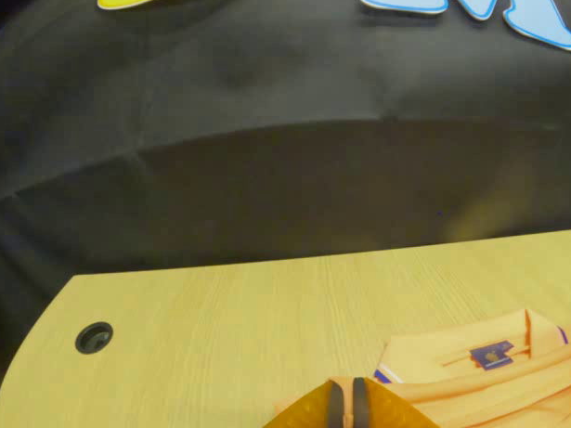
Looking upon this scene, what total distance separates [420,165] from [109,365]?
0.44m

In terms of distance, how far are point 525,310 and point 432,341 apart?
11.2 cm

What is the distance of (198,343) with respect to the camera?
9.73 inches

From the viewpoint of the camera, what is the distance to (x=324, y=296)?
0.962 feet

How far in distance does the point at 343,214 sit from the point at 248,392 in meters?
0.26

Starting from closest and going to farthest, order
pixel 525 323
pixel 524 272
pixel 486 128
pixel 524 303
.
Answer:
1. pixel 525 323
2. pixel 524 303
3. pixel 524 272
4. pixel 486 128

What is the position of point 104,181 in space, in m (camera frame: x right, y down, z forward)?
(-0.274, -0.063, 0.385)

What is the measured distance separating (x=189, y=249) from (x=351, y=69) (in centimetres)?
34.1

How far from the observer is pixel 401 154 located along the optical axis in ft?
1.11

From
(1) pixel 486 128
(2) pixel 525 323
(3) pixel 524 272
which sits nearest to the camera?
(2) pixel 525 323

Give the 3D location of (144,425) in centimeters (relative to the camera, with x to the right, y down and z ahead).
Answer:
(-12.7, 17.8, 15.8)

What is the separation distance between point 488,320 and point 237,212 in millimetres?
323

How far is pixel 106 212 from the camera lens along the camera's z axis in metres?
0.40

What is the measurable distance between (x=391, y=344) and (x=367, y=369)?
0.107 feet

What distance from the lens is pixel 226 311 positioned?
0.29 m

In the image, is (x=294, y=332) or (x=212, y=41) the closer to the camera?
(x=294, y=332)

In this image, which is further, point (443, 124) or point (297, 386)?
point (443, 124)

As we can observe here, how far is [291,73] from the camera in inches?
12.53

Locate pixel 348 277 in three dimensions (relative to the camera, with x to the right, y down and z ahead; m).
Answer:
(0.070, 0.080, 0.320)

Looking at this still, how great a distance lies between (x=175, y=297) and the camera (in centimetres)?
32.2

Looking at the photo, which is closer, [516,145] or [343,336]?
[343,336]

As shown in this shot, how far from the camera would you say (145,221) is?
40.2 cm

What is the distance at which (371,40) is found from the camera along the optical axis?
0.957 ft
